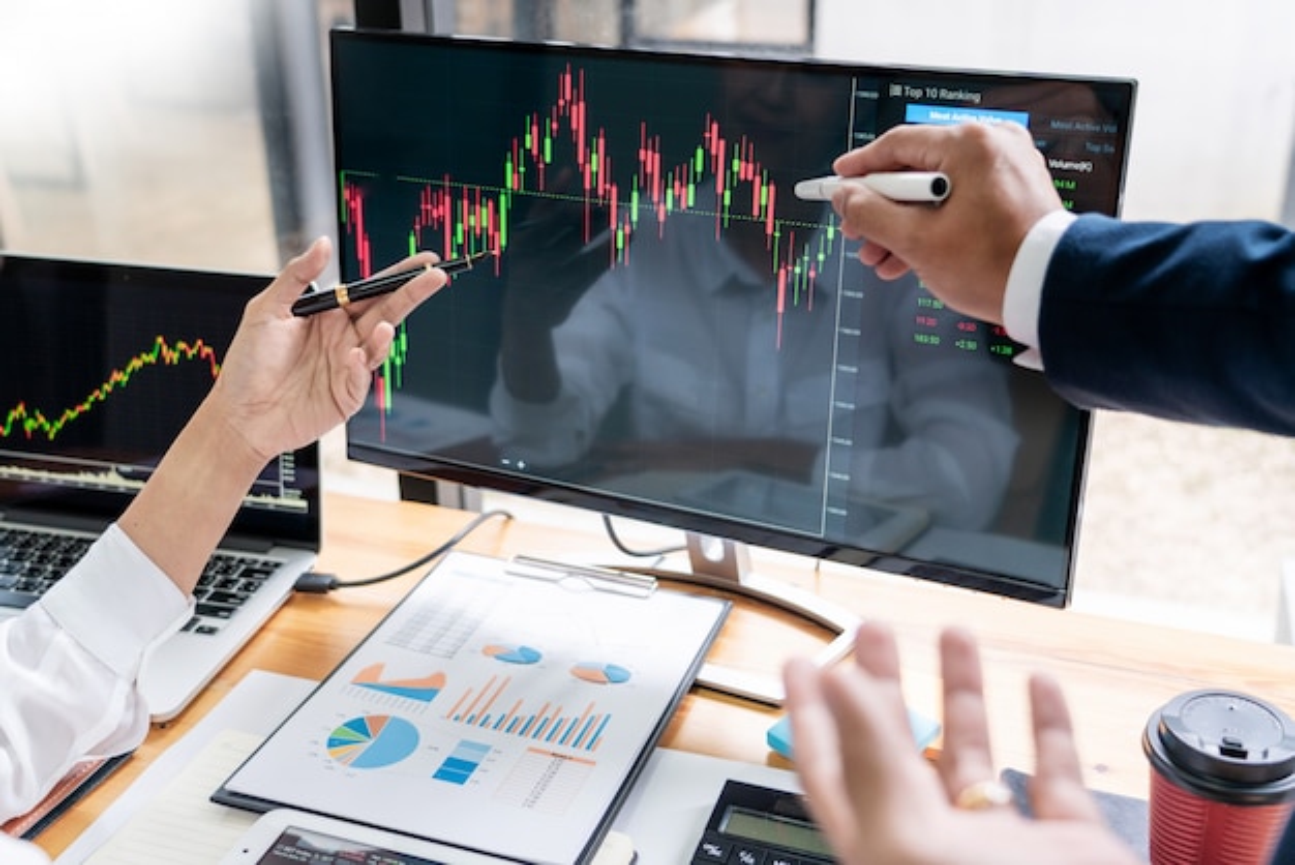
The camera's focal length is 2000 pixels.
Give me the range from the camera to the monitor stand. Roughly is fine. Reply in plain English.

Around 152 cm.

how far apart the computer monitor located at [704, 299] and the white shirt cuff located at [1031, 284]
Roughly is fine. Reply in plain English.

The distance is about 29 cm.

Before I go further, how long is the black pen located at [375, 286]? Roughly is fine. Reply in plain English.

14 cm or so.

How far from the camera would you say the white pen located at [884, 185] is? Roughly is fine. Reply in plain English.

Maybe 123 cm.

